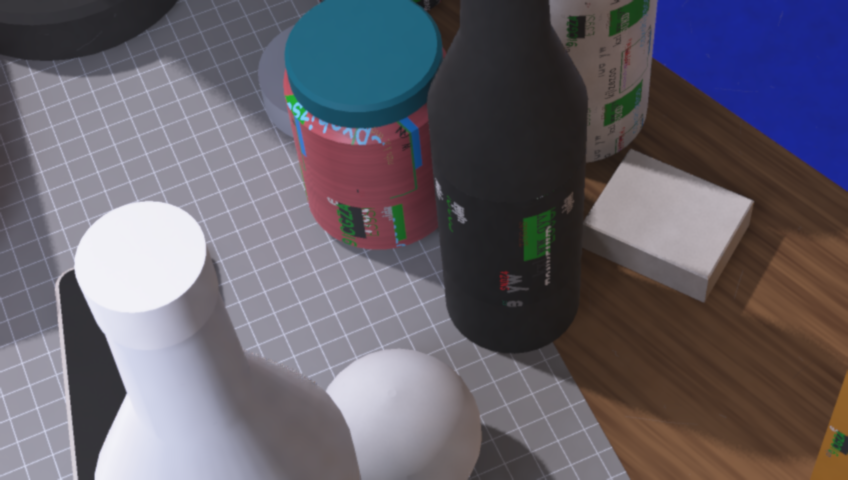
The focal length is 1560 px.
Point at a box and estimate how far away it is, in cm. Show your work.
Position in the image: (667, 224)
Edge pixels: (601, 194), (732, 253)
Span in the image = √((732 - 601)² + (253 - 194)²) = 144 px
Real span ≈ 6.3 cm
Depth = focal length · real span / span in the image = 1560 · 6.3 / 144 = 68.2 cm
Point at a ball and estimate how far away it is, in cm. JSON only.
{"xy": [408, 417], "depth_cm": 59.1}
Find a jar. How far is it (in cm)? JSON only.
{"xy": [365, 118], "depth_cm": 62.9}
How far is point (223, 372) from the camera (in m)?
0.383
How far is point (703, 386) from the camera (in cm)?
66.4
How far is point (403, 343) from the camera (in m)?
0.683
